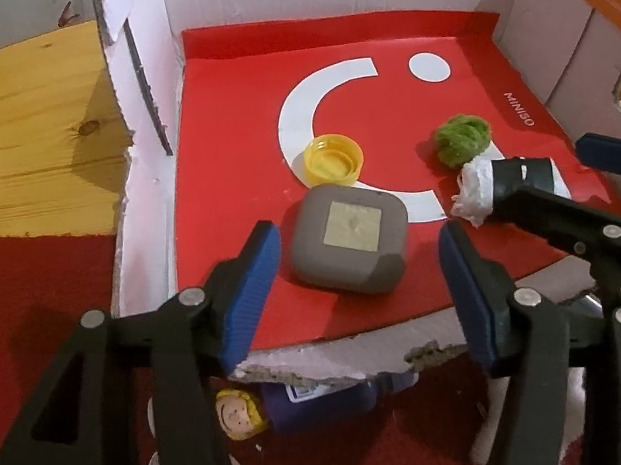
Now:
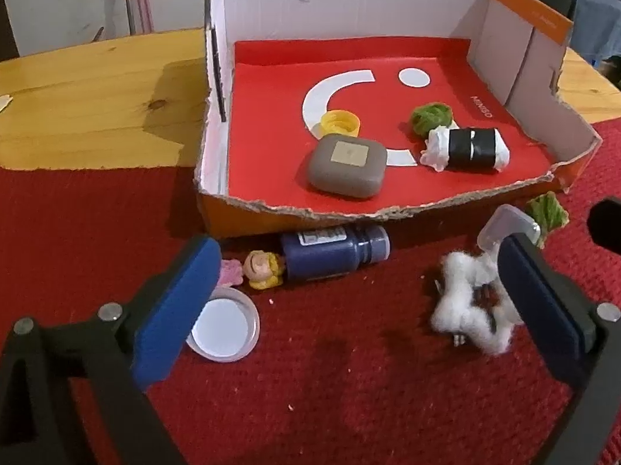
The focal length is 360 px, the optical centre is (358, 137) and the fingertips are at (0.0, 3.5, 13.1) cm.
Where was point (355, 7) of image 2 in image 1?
out of view
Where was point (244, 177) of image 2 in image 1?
[198, 256]
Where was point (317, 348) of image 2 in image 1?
out of view
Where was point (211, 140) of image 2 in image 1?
[132, 225]
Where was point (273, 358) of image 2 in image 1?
out of view
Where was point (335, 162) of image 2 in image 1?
[331, 247]
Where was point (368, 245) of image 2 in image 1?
[387, 380]
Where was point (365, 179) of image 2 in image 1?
[379, 271]
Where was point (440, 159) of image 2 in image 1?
[480, 212]
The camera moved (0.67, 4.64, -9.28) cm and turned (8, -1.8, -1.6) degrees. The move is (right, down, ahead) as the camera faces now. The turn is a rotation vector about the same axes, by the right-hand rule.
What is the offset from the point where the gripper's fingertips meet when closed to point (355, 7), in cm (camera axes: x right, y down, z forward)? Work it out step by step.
Same point in image 1: out of view, so can't triangulate
Depth by eye ≈ 34.0 cm
Right of the camera ≈ -0.3 cm
Down from the camera ≈ -12.9 cm
Offset = (right, down, depth) - fingertips = (-0.3, -12.9, 34.0) - (0.0, 3.5, 13.1) = (-0.3, -16.4, 20.9) cm
Between the fingers? no
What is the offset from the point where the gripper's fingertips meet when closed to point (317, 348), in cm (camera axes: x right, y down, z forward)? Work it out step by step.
Same point in image 1: out of view, so can't triangulate
Depth by eye ≈ 15.9 cm
Right of the camera ≈ -2.1 cm
Down from the camera ≈ 10.7 cm
Offset = (right, down, depth) - fingertips = (-2.1, 10.7, 15.9) - (0.0, 3.5, 13.1) = (-2.1, 7.2, 2.8) cm
Between the fingers? no
